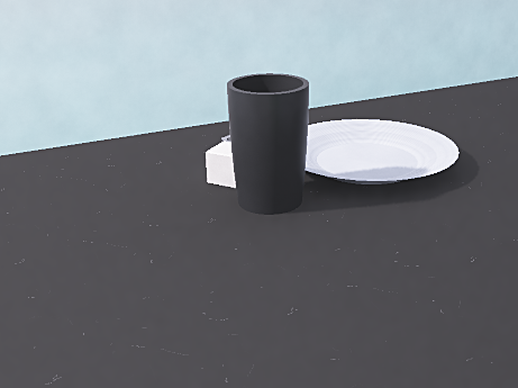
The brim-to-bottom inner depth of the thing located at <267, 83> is 9.8 cm.
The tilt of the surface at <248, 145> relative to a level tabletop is 87°.
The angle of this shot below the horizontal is 24°.
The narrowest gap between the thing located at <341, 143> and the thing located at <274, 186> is 1.1 cm.
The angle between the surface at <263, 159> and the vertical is 3°.
